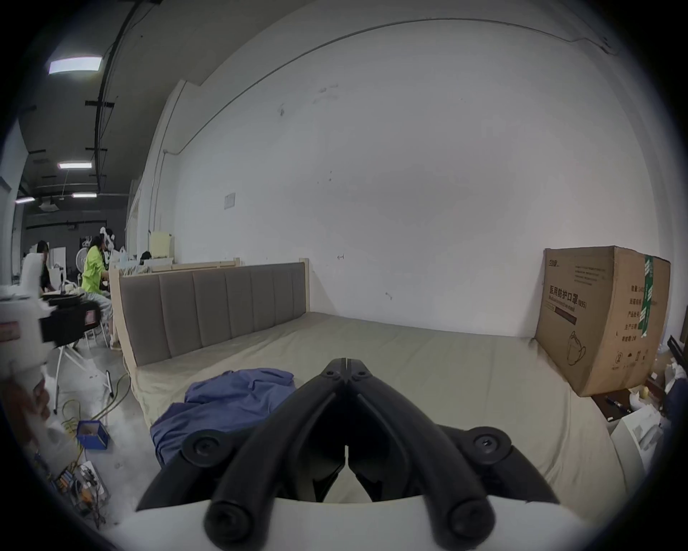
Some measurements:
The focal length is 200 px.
How far off is the surface at 250,256 from whoever took this picture?
Answer: 5.8 feet
How far back from the lens is the surface at 199,352?
Answer: 2.3 feet
Compare the depth of the surface at 395,432 and the surface at 479,347; which is closer to the camera?
Answer: the surface at 395,432
Report the depth value at the surface at 306,151.
Answer: 4.6 feet
i need the depth for the surface at 302,286
Answer: 4.6 feet
